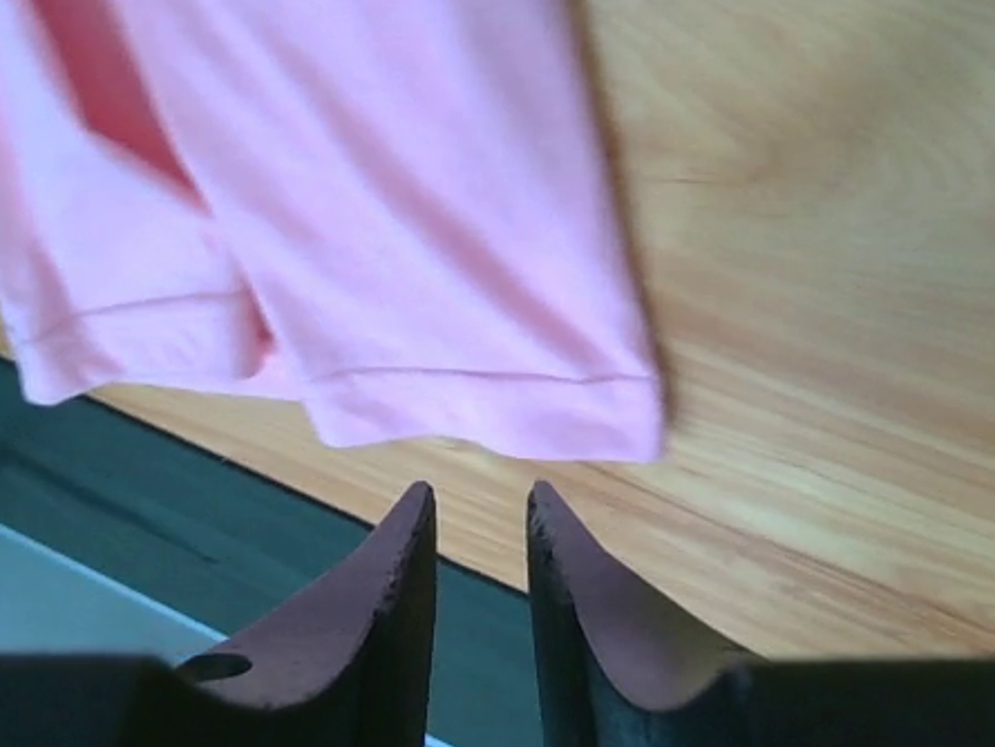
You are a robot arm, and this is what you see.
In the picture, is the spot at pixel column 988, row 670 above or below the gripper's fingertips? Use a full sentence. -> In the picture, the spot at pixel column 988, row 670 is below the gripper's fingertips.
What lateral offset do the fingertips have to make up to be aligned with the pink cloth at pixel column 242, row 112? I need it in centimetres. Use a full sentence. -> Laterally, the pink cloth lies away from the gripper tips by 5.6 cm to the left.
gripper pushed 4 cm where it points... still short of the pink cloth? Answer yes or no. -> Yes
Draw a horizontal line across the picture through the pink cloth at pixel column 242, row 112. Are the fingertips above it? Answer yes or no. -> No.
